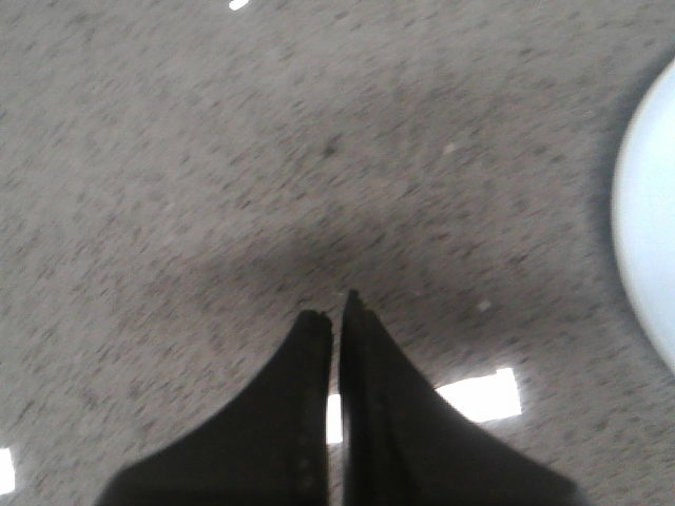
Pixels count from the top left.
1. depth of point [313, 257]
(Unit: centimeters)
22.5 cm.
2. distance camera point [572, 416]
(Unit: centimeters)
20.8 cm.
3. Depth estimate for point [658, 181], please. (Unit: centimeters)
21.1 cm.
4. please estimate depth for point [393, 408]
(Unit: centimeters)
7.7 cm.
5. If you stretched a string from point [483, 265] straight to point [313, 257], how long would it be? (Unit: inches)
2.8 in.
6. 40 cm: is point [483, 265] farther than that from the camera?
No.
